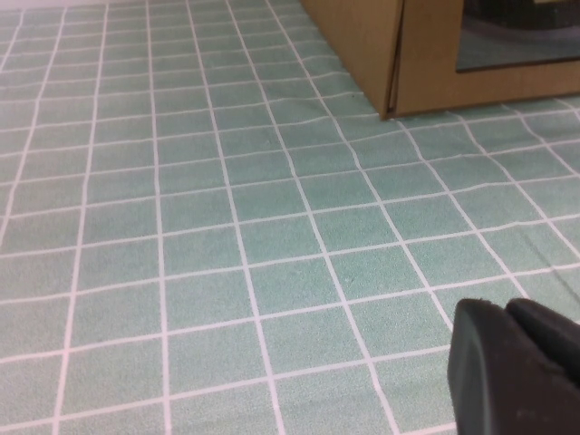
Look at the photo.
Q: What is the true 3D distance from the box @ [390, 54] to point [311, 98]?
A: approximately 0.088 meters
Q: What depth would a depth sensor at the camera report for point [275, 253]?
A: approximately 0.325 meters
Q: What's the camera's distance to point [311, 98]?
A: approximately 0.477 meters
Q: Is it the case that the box @ [390, 54] is closer to the camera than point [160, 249]? Write 1 for yes and 0 for no.
A: 0
Q: dist point [509, 87] to point [401, 94]?
A: approximately 0.093 meters
Q: Guess how far point [509, 87] is from the lens.
A: approximately 0.444 meters
